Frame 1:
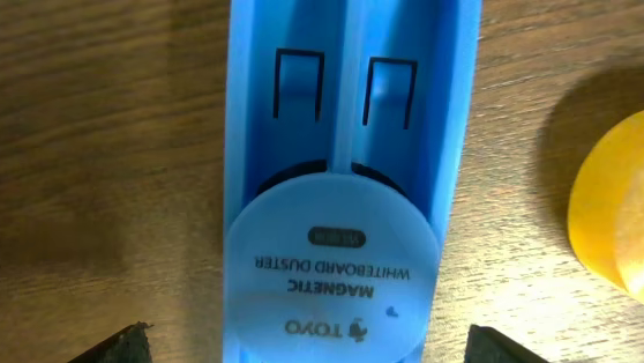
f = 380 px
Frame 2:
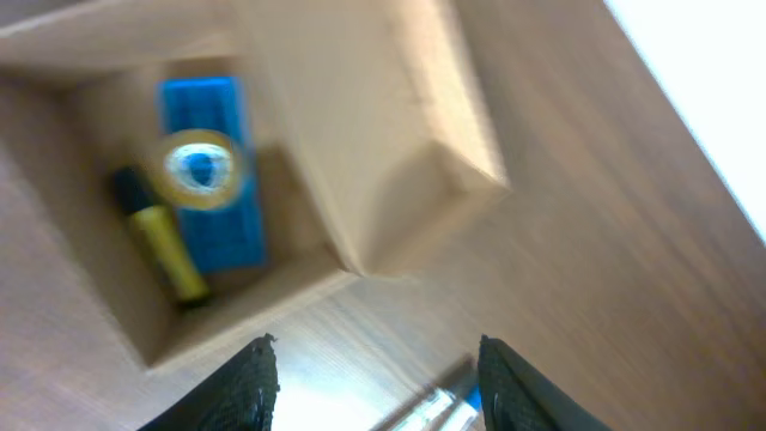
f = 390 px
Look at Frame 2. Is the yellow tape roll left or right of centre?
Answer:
left
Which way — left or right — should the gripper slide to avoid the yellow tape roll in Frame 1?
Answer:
left
